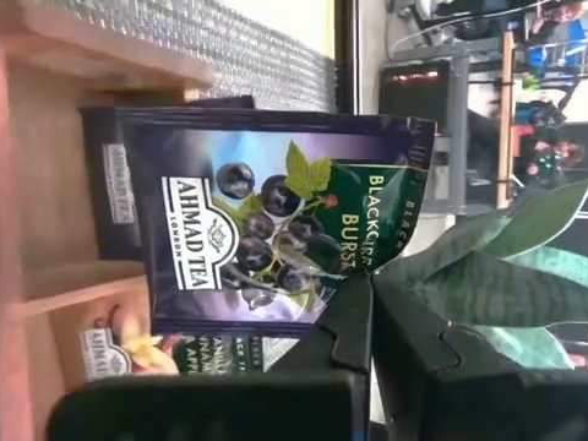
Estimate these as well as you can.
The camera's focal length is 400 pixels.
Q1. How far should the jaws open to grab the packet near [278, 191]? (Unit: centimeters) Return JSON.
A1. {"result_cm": 7.3}

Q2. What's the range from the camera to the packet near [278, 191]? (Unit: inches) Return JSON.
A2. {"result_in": 4.0}

